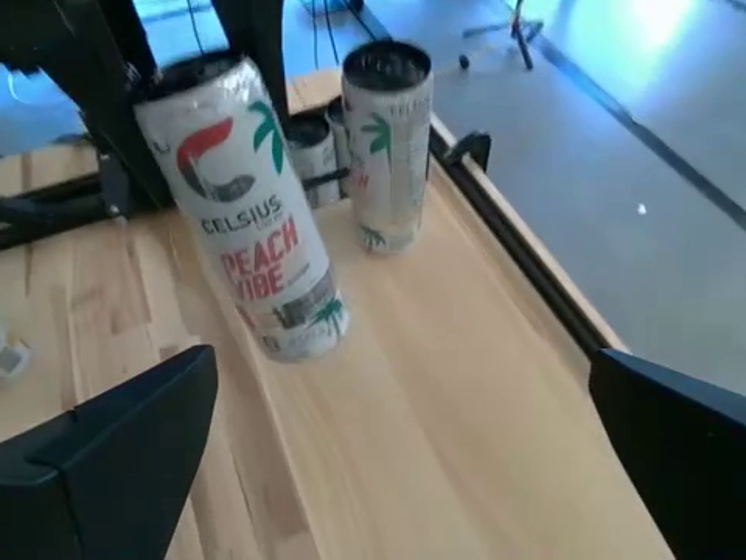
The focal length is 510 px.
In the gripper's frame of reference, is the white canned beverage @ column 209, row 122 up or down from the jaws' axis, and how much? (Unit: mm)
44 mm up
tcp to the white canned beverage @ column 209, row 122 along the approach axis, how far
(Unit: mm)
Roughly 108 mm
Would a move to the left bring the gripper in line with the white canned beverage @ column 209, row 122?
Yes
